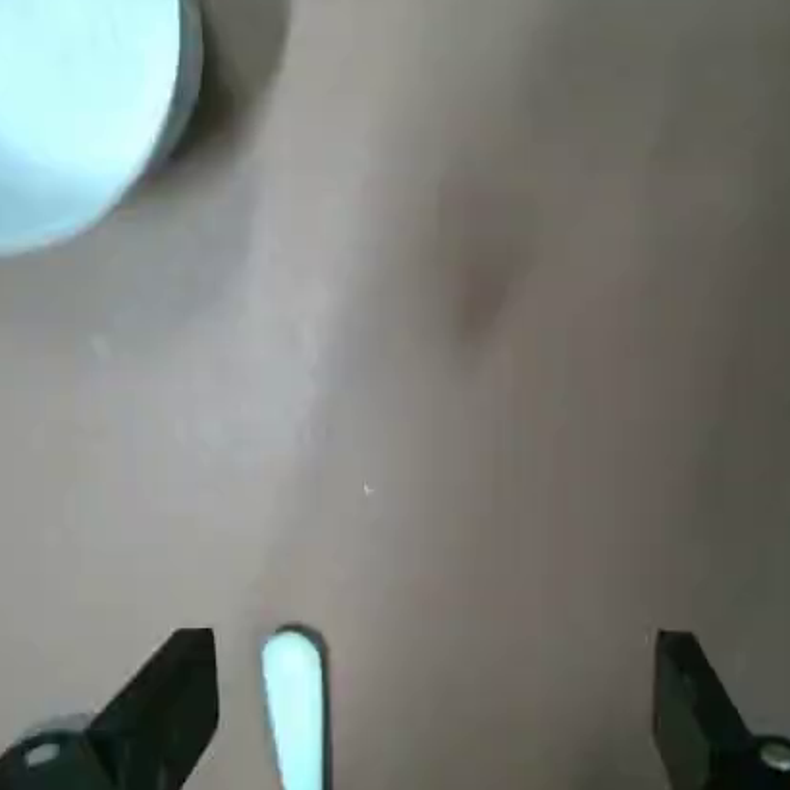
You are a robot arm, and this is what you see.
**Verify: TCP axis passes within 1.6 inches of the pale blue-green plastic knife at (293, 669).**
No.

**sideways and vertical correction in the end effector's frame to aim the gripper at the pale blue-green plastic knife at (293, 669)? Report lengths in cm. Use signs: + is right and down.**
-6.3, 6.5

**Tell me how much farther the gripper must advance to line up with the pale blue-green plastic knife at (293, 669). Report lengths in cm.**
11.3

